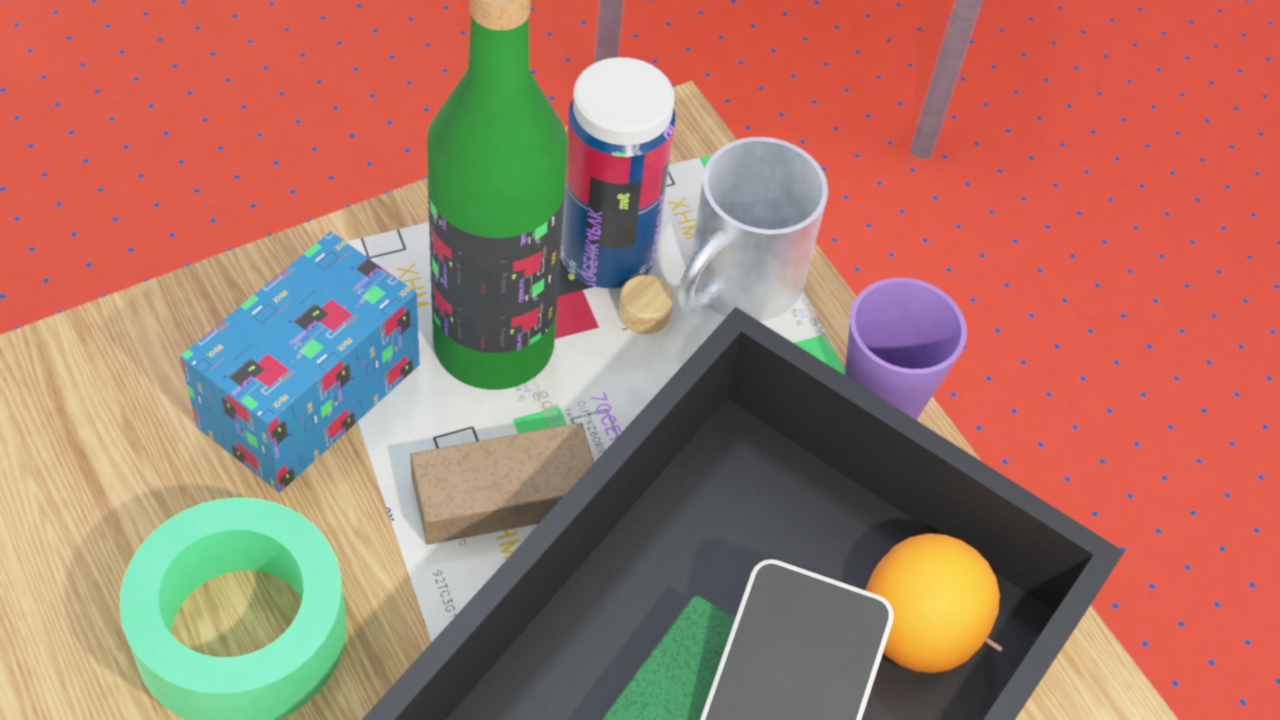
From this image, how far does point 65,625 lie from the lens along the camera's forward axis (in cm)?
97.1

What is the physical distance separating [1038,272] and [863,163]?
238 millimetres

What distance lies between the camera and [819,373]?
101.4cm

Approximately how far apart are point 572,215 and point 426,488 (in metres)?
0.197

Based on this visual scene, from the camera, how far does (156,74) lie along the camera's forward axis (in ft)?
6.653

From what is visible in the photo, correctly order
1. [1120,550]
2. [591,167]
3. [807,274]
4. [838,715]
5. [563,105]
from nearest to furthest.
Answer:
1. [838,715]
2. [1120,550]
3. [591,167]
4. [807,274]
5. [563,105]

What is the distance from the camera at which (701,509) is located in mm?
1040

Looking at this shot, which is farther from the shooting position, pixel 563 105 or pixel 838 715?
pixel 563 105

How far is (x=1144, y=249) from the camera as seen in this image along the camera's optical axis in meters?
1.995

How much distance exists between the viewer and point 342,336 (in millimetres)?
1001

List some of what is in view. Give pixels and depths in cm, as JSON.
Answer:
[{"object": "box", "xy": [303, 360], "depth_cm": 98.9}]

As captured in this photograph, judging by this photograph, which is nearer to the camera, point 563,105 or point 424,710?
point 424,710

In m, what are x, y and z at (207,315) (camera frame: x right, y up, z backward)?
(-0.269, 0.028, -1.095)

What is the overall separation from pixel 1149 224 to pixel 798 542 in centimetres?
113.1

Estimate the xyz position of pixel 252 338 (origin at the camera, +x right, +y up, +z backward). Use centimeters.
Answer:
(-21.9, 1.2, -99.5)

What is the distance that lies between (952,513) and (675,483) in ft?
0.535

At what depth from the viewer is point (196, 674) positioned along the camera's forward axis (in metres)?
0.910

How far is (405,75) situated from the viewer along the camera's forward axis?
6.749 ft
